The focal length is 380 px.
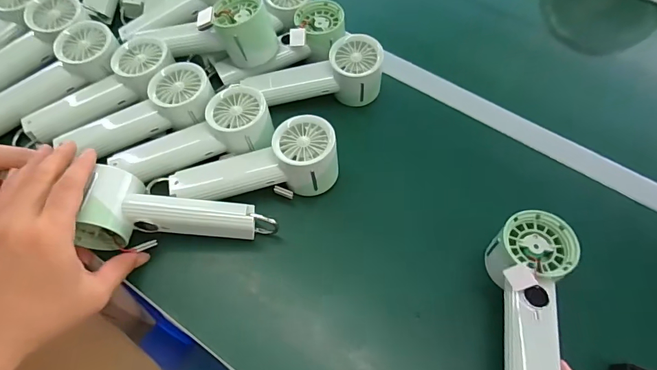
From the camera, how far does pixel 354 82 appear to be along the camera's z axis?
45.5cm

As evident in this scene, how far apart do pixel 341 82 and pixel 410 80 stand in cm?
16.9

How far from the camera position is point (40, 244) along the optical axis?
0.903ft

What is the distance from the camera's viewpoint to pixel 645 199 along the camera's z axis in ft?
1.61

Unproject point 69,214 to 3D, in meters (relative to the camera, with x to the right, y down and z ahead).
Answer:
(-0.204, 0.023, 0.302)

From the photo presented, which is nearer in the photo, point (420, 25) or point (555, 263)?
point (555, 263)

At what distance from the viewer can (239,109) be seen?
1.322 ft

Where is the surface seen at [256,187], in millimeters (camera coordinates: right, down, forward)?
(-74, 2, 396)

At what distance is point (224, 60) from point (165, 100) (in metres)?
0.11

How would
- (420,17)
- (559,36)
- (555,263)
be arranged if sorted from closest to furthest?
(555,263) → (420,17) → (559,36)

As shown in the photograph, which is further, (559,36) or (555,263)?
(559,36)

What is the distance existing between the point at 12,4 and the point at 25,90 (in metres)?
0.14

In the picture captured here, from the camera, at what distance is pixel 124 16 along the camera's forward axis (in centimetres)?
54.1

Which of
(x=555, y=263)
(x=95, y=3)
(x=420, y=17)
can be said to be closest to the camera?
(x=555, y=263)

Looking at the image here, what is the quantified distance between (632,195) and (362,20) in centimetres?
87.9

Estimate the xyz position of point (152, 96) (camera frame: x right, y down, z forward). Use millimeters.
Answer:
(-187, -94, 410)

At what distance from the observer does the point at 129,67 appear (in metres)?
0.43

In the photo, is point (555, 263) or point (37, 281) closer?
point (37, 281)

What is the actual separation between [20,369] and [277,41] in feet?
1.45

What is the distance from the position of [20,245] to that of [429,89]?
517 mm

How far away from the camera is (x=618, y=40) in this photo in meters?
1.19

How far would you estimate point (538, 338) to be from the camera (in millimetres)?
319

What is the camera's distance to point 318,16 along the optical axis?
1.649ft
